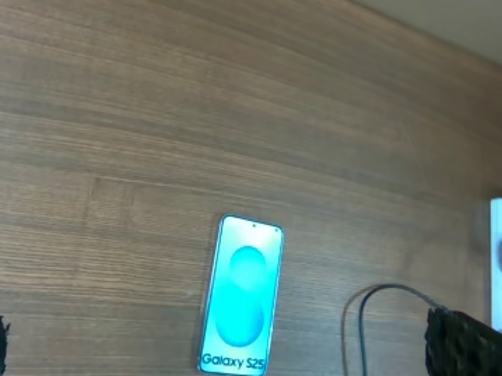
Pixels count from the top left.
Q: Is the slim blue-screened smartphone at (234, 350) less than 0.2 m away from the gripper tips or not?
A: No.
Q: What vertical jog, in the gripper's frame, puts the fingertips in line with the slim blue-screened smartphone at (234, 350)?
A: Down 0.264 m.
